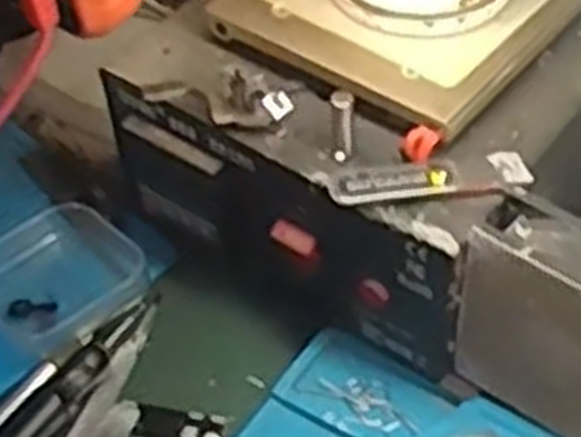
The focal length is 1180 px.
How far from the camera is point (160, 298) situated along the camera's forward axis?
0.489 metres

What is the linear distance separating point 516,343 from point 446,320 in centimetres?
2.7

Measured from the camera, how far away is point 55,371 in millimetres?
458

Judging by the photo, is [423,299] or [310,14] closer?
[423,299]

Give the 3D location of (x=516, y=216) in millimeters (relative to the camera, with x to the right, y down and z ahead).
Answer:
(78, -1, 399)

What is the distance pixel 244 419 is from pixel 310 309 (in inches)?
1.94

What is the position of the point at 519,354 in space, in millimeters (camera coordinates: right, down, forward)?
(82, 48, 414)

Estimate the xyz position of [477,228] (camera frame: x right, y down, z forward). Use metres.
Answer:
(0.062, 0.003, 0.388)

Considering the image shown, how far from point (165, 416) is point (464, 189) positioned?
144 mm

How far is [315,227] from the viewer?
428mm

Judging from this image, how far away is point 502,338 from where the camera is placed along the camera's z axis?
41.5 cm

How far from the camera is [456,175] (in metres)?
0.405

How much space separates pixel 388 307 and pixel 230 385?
7.4cm

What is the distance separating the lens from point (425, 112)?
40.8 cm

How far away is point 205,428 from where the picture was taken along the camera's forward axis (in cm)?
44.4

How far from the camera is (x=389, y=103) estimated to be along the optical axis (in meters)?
0.411

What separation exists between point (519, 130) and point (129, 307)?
0.170 m

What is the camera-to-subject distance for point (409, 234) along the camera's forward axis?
0.393 m

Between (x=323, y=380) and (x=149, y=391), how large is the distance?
6.8 centimetres
